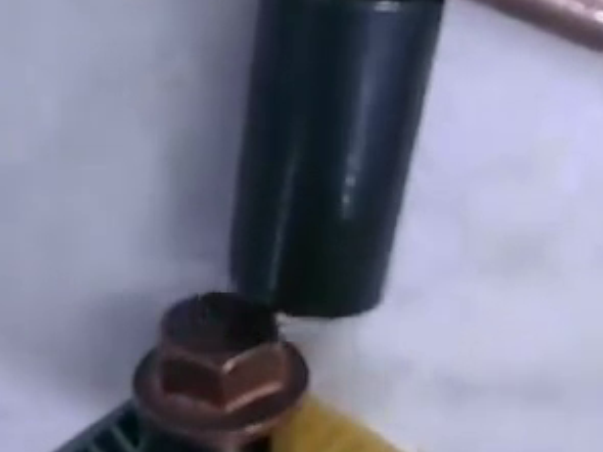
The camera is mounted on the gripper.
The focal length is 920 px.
Determine whether the black sleeve at (334, 136) is positioned at a distance of less than 200 mm from the camera. True or false?
true
Give the depth of the spot at pixel (493, 46) relative to the camera. Give it in millimeters. Leave out the unit.
103
Is the spot at pixel (121, 448) nearer than 80 mm to the camera or not? True or false?
false
I want the one farther from the camera, the spot at pixel (591, 221) or the spot at pixel (301, 37).
spot at pixel (591, 221)
